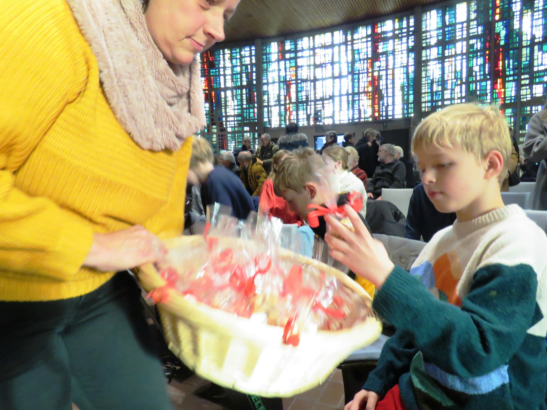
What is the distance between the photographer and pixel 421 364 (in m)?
1.17

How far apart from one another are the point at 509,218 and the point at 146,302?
112 cm

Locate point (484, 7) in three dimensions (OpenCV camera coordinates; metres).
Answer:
(5.27, -4.95, 10.34)

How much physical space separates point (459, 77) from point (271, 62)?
19.1 ft

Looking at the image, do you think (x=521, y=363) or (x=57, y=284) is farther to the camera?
(x=521, y=363)

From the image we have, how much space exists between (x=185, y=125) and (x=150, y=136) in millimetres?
117

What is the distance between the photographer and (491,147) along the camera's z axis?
1.17 meters

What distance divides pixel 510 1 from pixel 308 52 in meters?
5.63

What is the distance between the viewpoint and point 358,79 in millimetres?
12646

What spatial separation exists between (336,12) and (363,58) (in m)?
1.59

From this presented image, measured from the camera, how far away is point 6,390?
789mm

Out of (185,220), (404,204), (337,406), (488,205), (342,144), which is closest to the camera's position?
(488,205)

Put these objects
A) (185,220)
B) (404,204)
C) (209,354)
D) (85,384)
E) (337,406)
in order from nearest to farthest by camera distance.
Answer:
(209,354)
(85,384)
(337,406)
(185,220)
(404,204)

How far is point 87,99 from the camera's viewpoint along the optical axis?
0.76 metres

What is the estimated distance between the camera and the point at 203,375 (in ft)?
2.55

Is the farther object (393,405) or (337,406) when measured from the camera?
(337,406)

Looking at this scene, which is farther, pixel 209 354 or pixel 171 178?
pixel 171 178

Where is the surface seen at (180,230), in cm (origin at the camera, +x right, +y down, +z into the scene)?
(-26, 7, 113)

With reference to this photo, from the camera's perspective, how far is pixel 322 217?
177 cm

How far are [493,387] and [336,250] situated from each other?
0.53 metres

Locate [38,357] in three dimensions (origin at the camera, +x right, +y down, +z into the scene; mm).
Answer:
(-485, 314, 822)

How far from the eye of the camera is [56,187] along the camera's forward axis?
2.48 feet

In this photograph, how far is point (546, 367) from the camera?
110cm
